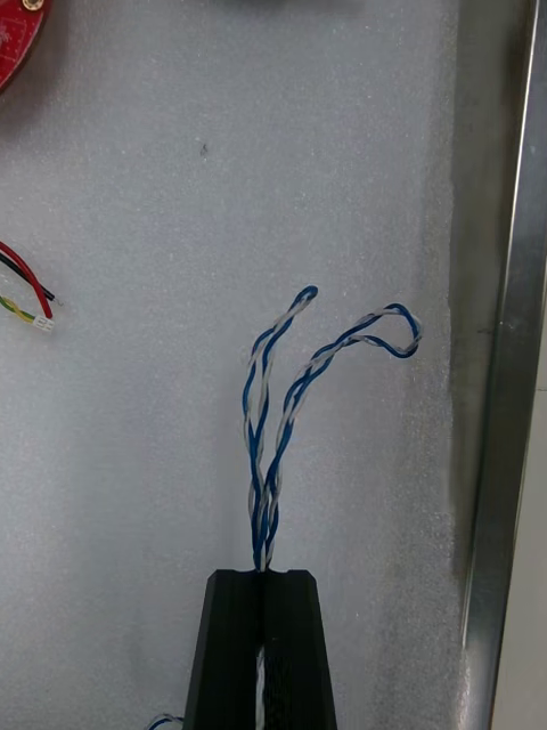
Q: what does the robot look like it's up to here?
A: picking up a looped cable
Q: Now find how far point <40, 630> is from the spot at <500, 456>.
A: 0.159 meters
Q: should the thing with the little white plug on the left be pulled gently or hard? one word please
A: gently
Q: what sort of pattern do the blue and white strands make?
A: they spiral around each other like a twisted rope.
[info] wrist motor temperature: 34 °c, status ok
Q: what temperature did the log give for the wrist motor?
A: the log says the wrist motor was at 34 °c.
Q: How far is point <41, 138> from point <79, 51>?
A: 0.027 meters
